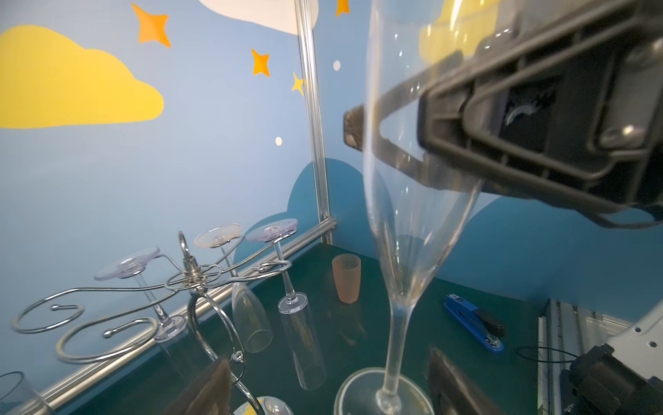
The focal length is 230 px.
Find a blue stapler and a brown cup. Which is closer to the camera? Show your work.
Blue stapler: pixel (477, 320), depth ≈ 51.6 cm
Brown cup: pixel (346, 264), depth ≈ 66.1 cm
Comparison: 51.6 < 66.1
Answer: blue stapler
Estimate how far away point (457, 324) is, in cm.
56.3
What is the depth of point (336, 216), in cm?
96.3
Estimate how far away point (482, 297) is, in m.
0.632
